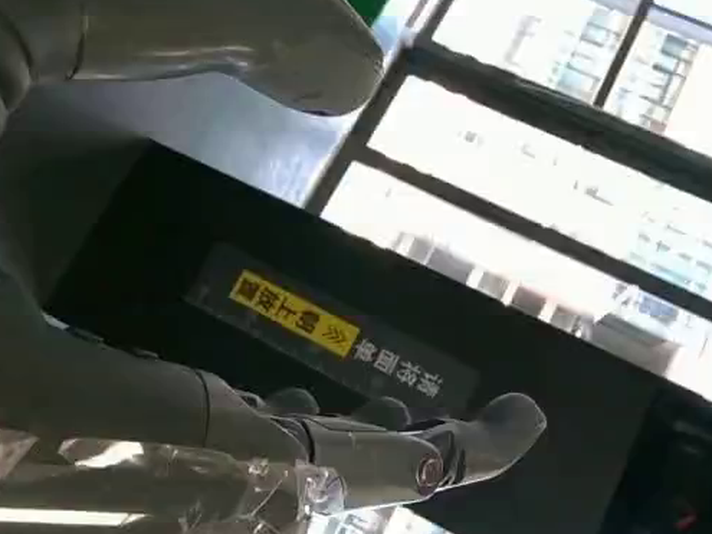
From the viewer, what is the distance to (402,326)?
41.6 centimetres

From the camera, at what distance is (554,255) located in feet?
7.143

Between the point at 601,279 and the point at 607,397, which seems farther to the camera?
the point at 601,279

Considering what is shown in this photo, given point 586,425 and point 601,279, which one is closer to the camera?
point 586,425

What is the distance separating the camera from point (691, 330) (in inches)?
78.00

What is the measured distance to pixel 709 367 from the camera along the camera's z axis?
1927 mm

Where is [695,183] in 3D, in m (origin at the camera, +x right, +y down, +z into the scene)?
(1.184, -0.291, 2.106)

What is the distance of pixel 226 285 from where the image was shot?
1.443 feet

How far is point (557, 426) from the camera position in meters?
0.386

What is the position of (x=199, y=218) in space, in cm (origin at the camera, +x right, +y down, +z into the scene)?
(-11.2, -3.5, 45.7)

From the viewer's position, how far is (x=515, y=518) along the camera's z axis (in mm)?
374

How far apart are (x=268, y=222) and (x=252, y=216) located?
0.013m

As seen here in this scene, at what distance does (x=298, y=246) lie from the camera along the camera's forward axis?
44.1 cm

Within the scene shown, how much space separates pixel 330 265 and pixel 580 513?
225mm

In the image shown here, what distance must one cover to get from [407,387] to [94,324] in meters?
0.224

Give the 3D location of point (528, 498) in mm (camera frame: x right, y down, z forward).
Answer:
(107, 143, 376)

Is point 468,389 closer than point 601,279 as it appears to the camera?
Yes

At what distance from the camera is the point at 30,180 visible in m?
0.388

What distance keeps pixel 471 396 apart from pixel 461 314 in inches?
2.13

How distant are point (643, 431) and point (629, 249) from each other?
1897 mm

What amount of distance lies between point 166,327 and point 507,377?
234 millimetres
